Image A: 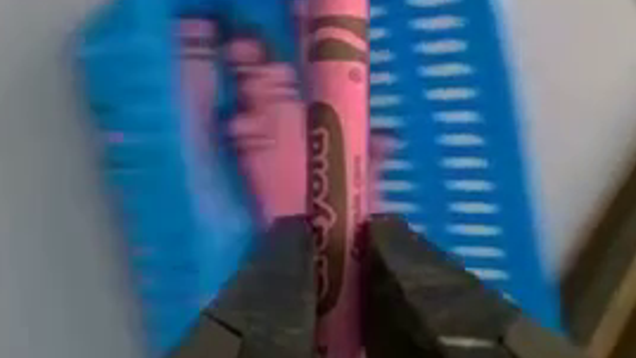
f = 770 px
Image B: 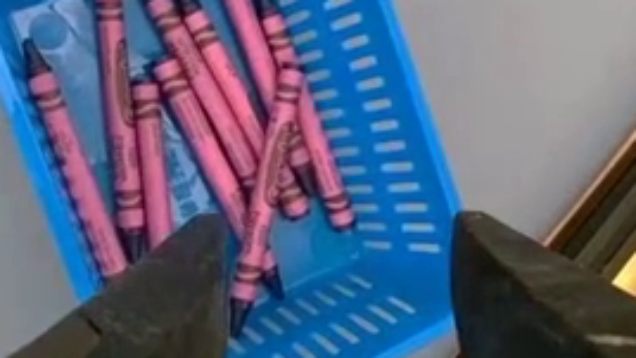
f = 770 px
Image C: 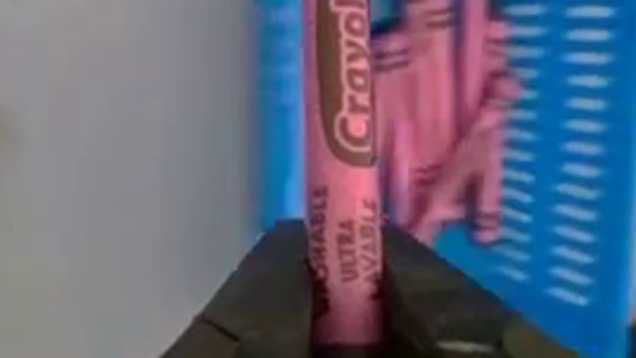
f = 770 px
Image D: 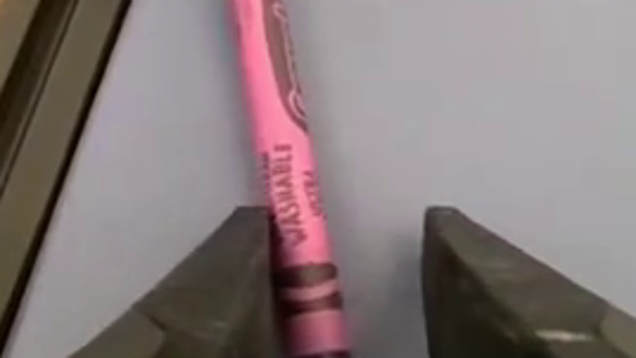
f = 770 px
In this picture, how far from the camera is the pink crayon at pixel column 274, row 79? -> From where the picture was taken, the pink crayon at pixel column 274, row 79 is about 113mm away.
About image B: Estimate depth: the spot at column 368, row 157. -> The depth of the spot at column 368, row 157 is 262mm.
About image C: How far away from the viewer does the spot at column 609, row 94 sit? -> The spot at column 609, row 94 lies at roughly 236mm from the camera.
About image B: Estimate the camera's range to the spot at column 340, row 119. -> The spot at column 340, row 119 lies at roughly 266mm from the camera.
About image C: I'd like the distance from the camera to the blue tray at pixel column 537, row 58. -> The blue tray at pixel column 537, row 58 has a depth from the camera of 255mm.
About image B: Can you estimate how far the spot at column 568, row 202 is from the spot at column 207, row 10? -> A string stretched from the spot at column 207, row 10 to the spot at column 568, row 202 would measure 170mm.
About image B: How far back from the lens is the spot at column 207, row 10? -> The depth of the spot at column 207, row 10 is 263mm.
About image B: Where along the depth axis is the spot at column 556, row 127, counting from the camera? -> From the lens, the spot at column 556, row 127 is about 326mm away.
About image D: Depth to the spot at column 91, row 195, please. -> The scene depth at the spot at column 91, row 195 is 112mm.
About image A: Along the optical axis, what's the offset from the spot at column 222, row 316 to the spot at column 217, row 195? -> From the camera, the spot at column 217, row 195 is more distant than the spot at column 222, row 316 by 142mm.
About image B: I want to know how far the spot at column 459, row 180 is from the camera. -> The photo places the spot at column 459, row 180 at a depth of 307mm.
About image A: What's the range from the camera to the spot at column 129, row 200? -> The z-distance from the camera to the spot at column 129, row 200 is 183mm.
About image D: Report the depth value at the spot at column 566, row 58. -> Looking through the camera, the spot at column 566, row 58 is about 127mm away.
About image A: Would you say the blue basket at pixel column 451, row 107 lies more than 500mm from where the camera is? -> no
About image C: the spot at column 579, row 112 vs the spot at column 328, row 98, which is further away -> Of the spot at column 579, row 112 and the spot at column 328, row 98, the camera is farther from the spot at column 579, row 112.
